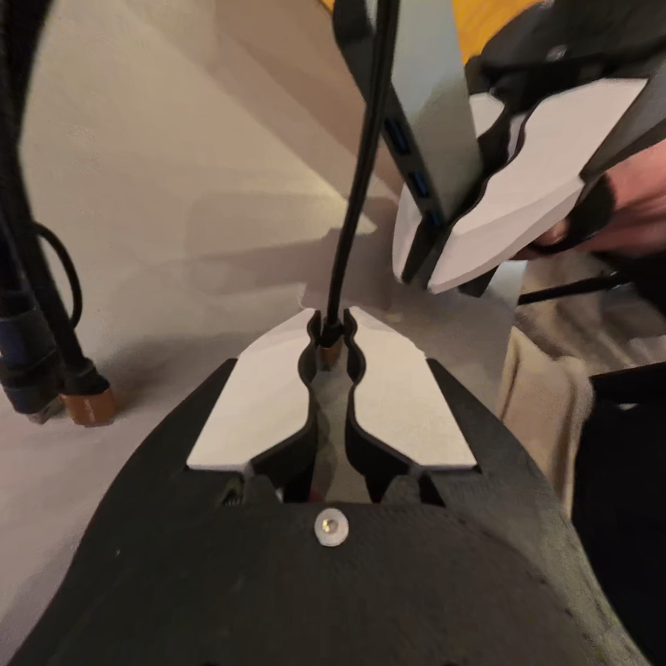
Operator: Guess how far the point at [428, 170] is from the lens. Measure in cm. No need to be exact. Write numbers in words.
Robot: eight centimetres
Operator: Guess how far the point at [649, 18] is from the lens. Measure in cm. No need to be exact. Write numbers in words.
Robot: ten centimetres
Operator: Guess how far the point at [101, 90] is from the lens. Measure in cm. No need to be exact. Write numbers in words.
Robot: thirteen centimetres
Operator: Guess how far the point at [579, 76] is from the lens. Measure in cm. No need to be exact. Write numbers in words.
Robot: ten centimetres
Operator: Guess how far the point at [638, 25] is from the lens. Measure in cm. No need to be exact. Write numbers in words.
Robot: ten centimetres
Operator: Guess how far the point at [417, 355] is from the lens. Measure in cm. No need to be exact. Write numbers in words.
Robot: ten centimetres
